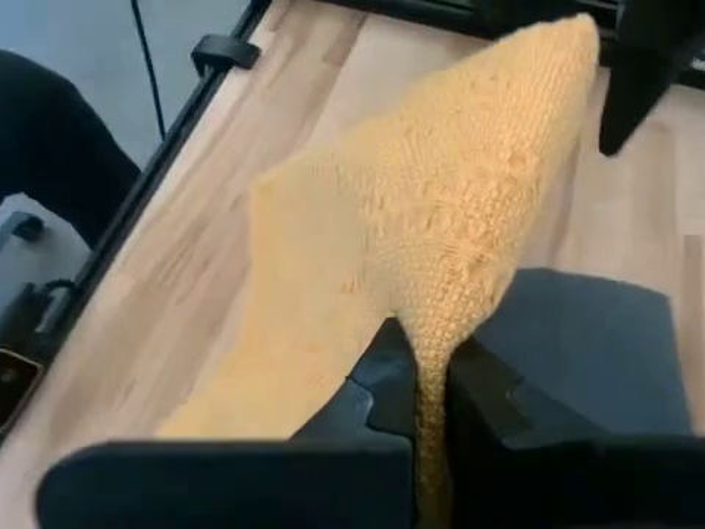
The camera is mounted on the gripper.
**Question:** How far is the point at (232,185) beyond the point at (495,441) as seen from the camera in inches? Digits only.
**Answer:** 12.9

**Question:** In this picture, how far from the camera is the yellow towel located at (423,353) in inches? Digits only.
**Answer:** 3.4

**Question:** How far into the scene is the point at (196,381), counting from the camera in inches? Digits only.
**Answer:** 12.5

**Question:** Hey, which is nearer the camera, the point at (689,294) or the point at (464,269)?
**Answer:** point at (464,269)

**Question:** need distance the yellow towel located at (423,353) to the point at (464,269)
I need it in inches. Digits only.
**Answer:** 0.8

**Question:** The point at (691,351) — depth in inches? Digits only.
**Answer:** 12.6

